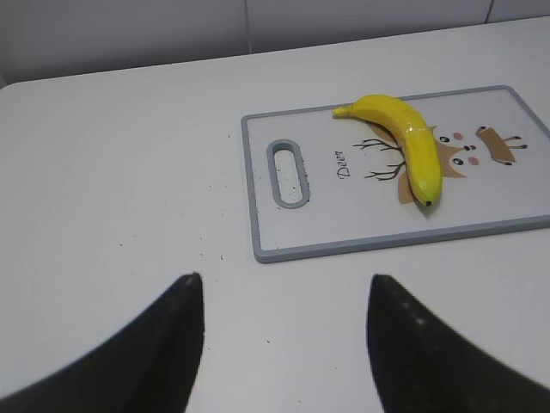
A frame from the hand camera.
Taking depth into account, what's the distance between the spot at (336, 239) and the spot at (234, 276), in centimetres? Roughly is fine. Number only.
10
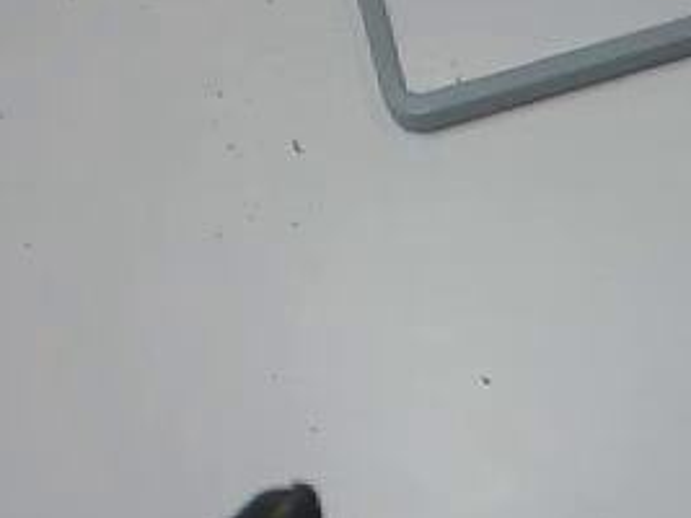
Taking depth into account, what's the distance between the spot at (146, 66) and the spot at (669, 231), in centimetres? Roughly is fine. Number only.
17
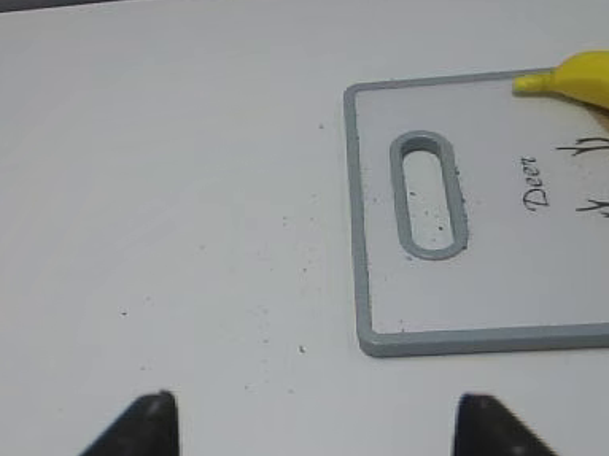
Taking depth into account, what's the distance between the spot at (546, 213) and the spot at (59, 296), in centimetres? Roughly is fine. Number only.
29
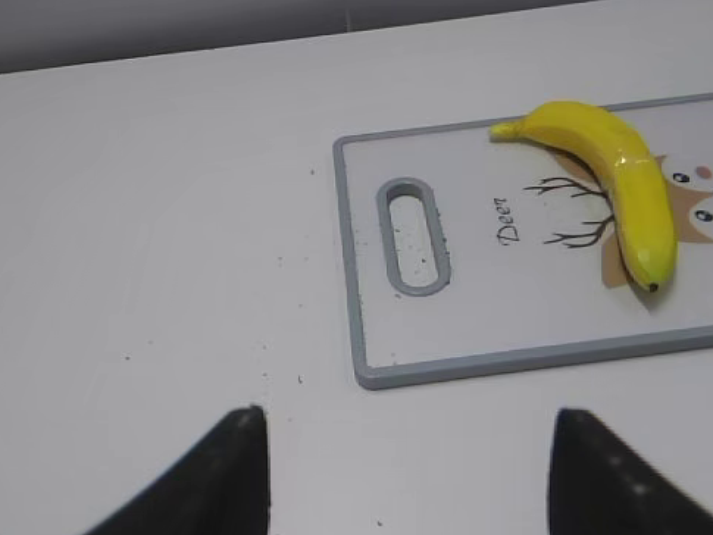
Taking depth into account, what's the distance between the spot at (172, 478) and the spot at (477, 446), in centimetres? Roughly is fine. Number only.
30
